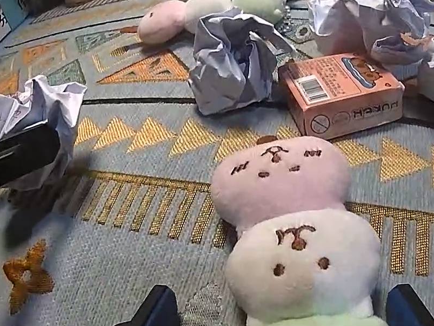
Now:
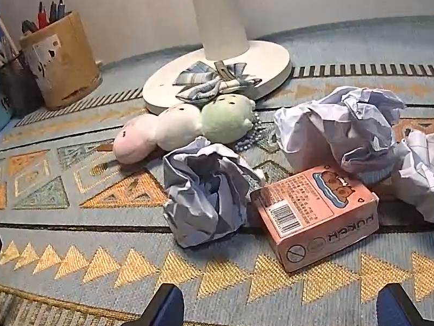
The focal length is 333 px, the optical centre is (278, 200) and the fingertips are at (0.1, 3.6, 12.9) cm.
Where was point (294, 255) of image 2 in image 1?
[318, 125]
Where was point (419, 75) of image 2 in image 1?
out of view
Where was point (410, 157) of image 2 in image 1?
out of view
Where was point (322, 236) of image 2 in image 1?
[347, 111]
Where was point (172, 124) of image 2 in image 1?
[202, 7]
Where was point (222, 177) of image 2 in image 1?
[253, 45]
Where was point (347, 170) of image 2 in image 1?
[376, 58]
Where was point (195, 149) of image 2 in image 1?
[231, 15]
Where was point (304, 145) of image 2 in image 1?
[337, 29]
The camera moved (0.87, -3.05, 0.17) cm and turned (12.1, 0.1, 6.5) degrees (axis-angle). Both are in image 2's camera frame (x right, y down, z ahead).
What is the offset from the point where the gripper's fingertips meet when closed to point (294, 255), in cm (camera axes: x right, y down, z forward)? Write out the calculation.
Same point in image 1: (318, 125)
Lens distortion: small
Without the rotation = (318, 125) rotated by (-12.1, -0.1, -6.5) degrees = (312, 193)
Disparity in y = 193 − 255 = -62 px
Pixels from centre = 193 − 200 = -7 px
Depth = (focal length × move down − pixels from centre × move ahead) / disparity = (333 × (-3.05) − (-7) × 0.17) / (-62) = (-1015.65 − (-1.19)) / (-62) = -1014.46 / (-62) = 16.4 cm
Right of the camera = (x − centre x) × depth / focal length = (294 − 278) × 16.4 / 333 = 0.8 cm
Down from the camera = (y − centre y) × depth / focal length = (255 − 200) × 16.4 / 333 = 2.7 cm
Offset = (right, down, depth) − fingertips = (0.8, 2.7, 16.4) − (0.1, 3.6, 12.9) = (0.7, -0.9, 3.5) cm
Would the fingertips close on that exact spot? no
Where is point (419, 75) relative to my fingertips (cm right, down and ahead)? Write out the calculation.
Same point in image 1: out of view, so can't triangulate
Depth by eye ≈ 29.2 cm
Right of the camera ≈ 13.9 cm
Down from the camera ≈ -12.4 cm
Offset = (right, down, depth) − fingertips = (13.9, -12.4, 29.2) − (0.1, 3.6, 12.9) = (13.8, -16.0, 16.3) cm
Would the fingertips close on that exact spot? no
